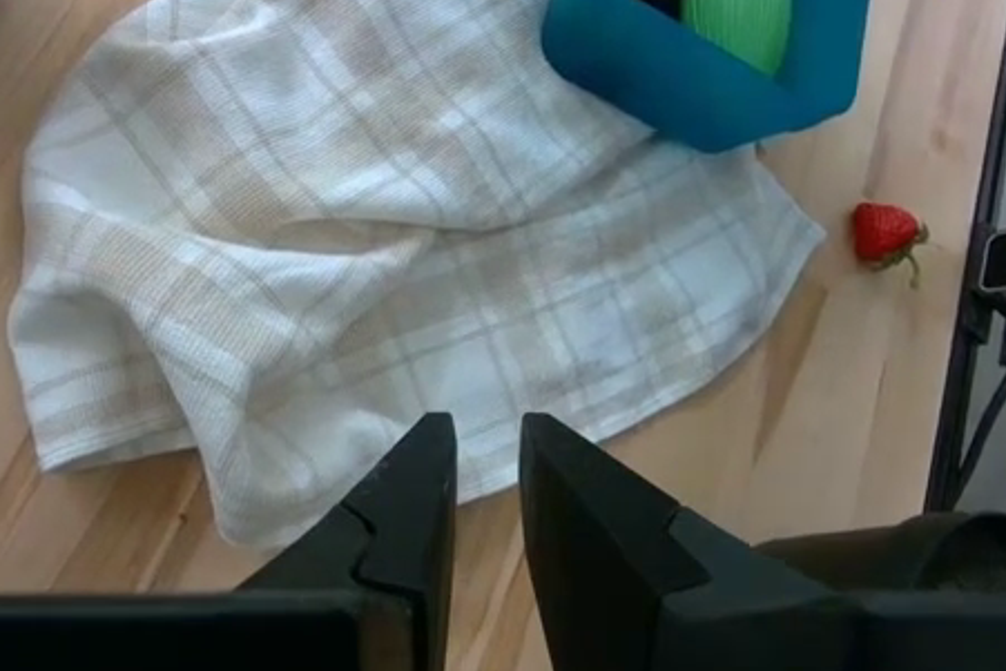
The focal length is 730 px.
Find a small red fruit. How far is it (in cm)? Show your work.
Position in the image: (891, 230)
Opposite edges: (875, 268), (903, 210)
Size in pixels = sqrt((903 - 875)^2 + (268 - 210)^2) = 64 px
Physical size ≈ 3.4 cm
Distance = focal length * physical size / size in pixels = 730 * 3.4 / 64 = 38.8 cm
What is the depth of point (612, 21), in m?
0.28
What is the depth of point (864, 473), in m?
0.39
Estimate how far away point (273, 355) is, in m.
0.22
